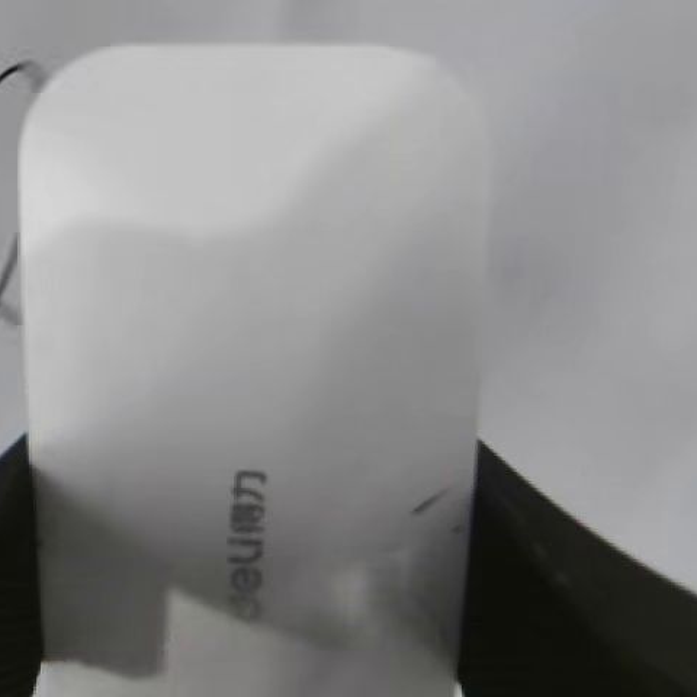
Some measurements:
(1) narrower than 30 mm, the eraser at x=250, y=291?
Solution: No
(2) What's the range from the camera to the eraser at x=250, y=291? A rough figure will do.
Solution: I'd say 0.09 m.
